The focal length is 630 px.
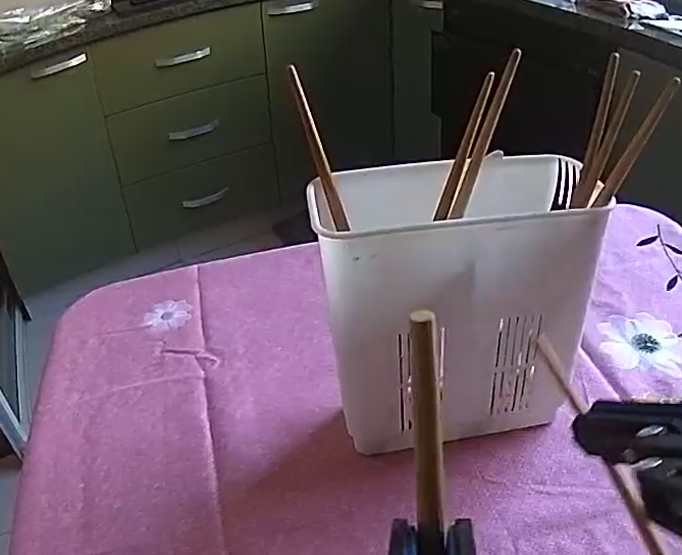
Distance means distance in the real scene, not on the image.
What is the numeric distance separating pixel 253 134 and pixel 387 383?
1.604 metres

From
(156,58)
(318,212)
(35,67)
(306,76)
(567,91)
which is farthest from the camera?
(306,76)

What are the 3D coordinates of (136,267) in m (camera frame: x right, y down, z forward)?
(-0.634, -0.046, 1.876)

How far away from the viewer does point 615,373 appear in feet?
1.319

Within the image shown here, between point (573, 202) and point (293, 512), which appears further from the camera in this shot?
point (293, 512)

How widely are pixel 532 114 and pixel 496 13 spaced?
26.0 cm

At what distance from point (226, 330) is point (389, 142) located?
5.444 ft

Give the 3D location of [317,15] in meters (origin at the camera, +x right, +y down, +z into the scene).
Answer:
(-0.086, -0.761, 1.712)

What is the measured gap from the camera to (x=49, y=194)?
1641 mm

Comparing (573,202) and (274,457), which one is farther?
(274,457)

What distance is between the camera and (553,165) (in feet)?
1.070

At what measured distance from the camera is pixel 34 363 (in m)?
1.613

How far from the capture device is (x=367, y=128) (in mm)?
1985

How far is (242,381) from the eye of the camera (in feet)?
1.414

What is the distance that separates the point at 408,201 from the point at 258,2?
4.959 feet

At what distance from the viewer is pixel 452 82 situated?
1573 millimetres

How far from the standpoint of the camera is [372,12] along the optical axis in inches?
69.66

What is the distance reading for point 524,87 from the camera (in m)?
1.342

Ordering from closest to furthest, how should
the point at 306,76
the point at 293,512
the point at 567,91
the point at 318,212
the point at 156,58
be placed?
the point at 318,212 < the point at 293,512 < the point at 567,91 < the point at 156,58 < the point at 306,76

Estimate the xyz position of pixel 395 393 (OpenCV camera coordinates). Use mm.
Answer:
(29, 62, 334)

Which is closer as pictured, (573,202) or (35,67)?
(573,202)

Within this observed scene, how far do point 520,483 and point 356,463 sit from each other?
98mm

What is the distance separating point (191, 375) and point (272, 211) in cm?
159.6
